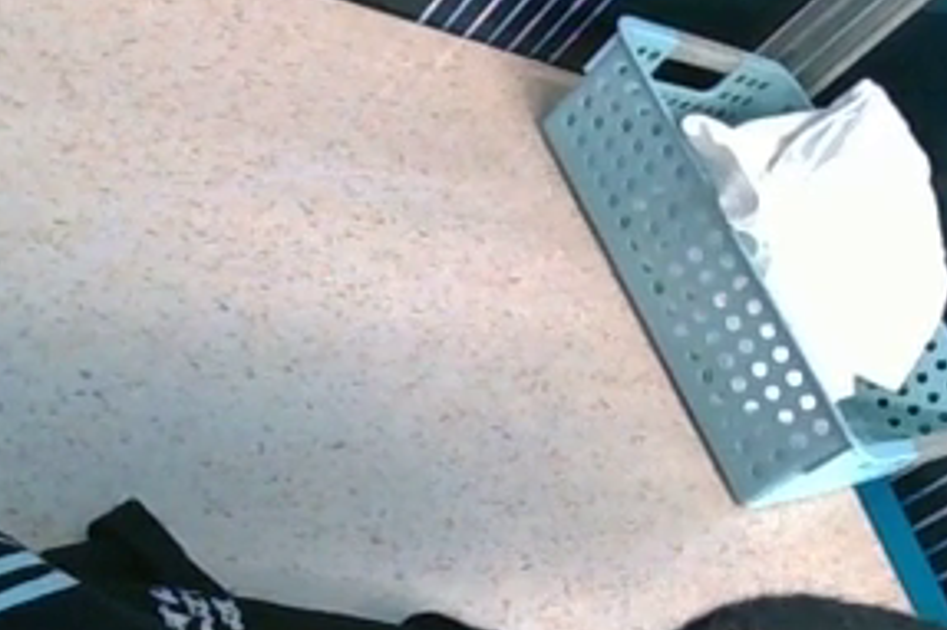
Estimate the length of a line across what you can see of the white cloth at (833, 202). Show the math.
True span ≈ 17.7 cm
Edge pixels: (790, 115), (914, 363)
Span in pixels = √((914 - 790)² + (363 - 115)²) = 277 px
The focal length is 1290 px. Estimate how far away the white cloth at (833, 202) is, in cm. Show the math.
Distance from the camera = focal length · true span / span in pixels = 1290 · 17.7 / 277 = 82.4 cm
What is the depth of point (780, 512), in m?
0.739
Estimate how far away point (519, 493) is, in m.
0.596
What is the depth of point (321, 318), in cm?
56.7
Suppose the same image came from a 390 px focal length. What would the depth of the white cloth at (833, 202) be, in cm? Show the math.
Distance from the camera = focal length · true span / span in pixels = 390 · 17.7 / 277 = 24.9 cm
